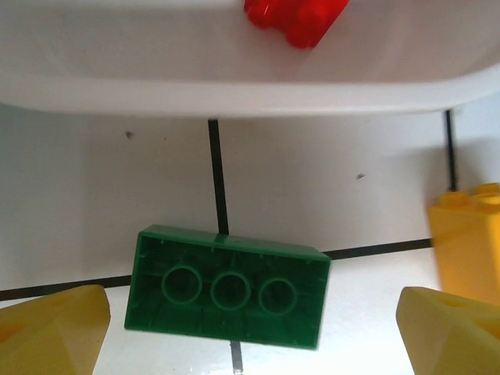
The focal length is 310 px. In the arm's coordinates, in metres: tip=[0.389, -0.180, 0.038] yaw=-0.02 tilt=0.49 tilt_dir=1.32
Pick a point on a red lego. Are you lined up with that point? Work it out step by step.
Red lego: pixel (298, 16)
Going straight down, the gripper lands at: (249, 291)
Offset right in the image ~ 0.016 m
Offset up in the image ~ 0.092 m
Image right, in the arm's axes = (cos(yaw), sin(yaw)) = (cos(-0.02), sin(-0.02)) = (1.000, -0.020)
Image up, in the arm's axes = (-sin(yaw), cos(yaw)) = (0.020, 1.000)
Move = offset right * image right + offset up * image up = 0.016 * (1.000, -0.020) + 0.092 * (0.020, 1.000) = (0.018, 0.092) m
New position = tip + move = (0.389, -0.180) + (0.018, 0.092) = (0.407, -0.088) m
Length of the move = sqrt(0.018**2 + 0.092**2) = 0.094 m
Lined up (within 0.02 m)? 0.094 >= 0.02, so no
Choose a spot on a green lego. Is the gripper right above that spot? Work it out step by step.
Green lego: pixel (226, 288)
Going straight down, the gripper lands at: (249, 291)
Offset right in the image ~ -0.007 m
Offset up in the image ~ 0.001 m
Image right, in the arm's axes = (cos(yaw), sin(yaw)) = (cos(-0.02), sin(-0.02)) = (1.000, -0.020)
Image up, in the arm's axes = (-sin(yaw), cos(yaw)) = (0.020, 1.000)
Move = offset right * image right + offset up * image up = -0.007 * (1.000, -0.020) + 0.001 * (0.020, 1.000) = (-0.007, 0.001) m
New position = tip + move = (0.389, -0.180) + (-0.007, 0.001) = (0.382, -0.179) m
Length of the move = sqrt((-0.007)**2 + 0.001**2) = 0.007 m
Lined up (within 0.02 m)? 0.007 < 0.02, so yes
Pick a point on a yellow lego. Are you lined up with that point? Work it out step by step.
Yellow lego: pixel (469, 234)
Going straight down, the gripper lands at: (249, 291)
Offset right in the image ~ 0.080 m
Offset up in the image ~ 0.019 m
Image right, in the arm's axes = (cos(yaw), sin(yaw)) = (cos(-0.02), sin(-0.02)) = (1.000, -0.020)
Image up, in the arm's axes = (-sin(yaw), cos(yaw)) = (0.020, 1.000)
Move = offset right * image right + offset up * image up = 0.080 * (1.000, -0.020) + 0.019 * (0.020, 1.000) = (0.080, 0.017) m
New position = tip + move = (0.389, -0.180) + (0.080, 0.017) = (0.469, -0.163) m
Length of the move = sqrt(0.080**2 + 0.017**2) = 0.082 m
Lined up (within 0.02 m)? 0.082 >= 0.02, so no
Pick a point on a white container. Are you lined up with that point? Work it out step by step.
White container: pixel (234, 86)
Going straight down, the gripper lands at: (249, 291)
Offset right in the image ~ -0.008 m
Offset up in the image ~ 0.054 m
Image right, in the arm's axes = (cos(yaw), sin(yaw)) = (cos(-0.02), sin(-0.02)) = (1.000, -0.020)
Image up, in the arm's axes = (-sin(yaw), cos(yaw)) = (0.020, 1.000)
Move = offset right * image right + offset up * image up = -0.008 * (1.000, -0.020) + 0.054 * (0.020, 1.000) = (-0.007, 0.054) m
New position = tip + move = (0.389, -0.180) + (-0.007, 0.054) = (0.382, -0.126) m
Length of the move = sqrt((-0.007)**2 + 0.054**2) = 0.054 m
Lined up (within 0.02 m)? 0.054 >= 0.02, so no
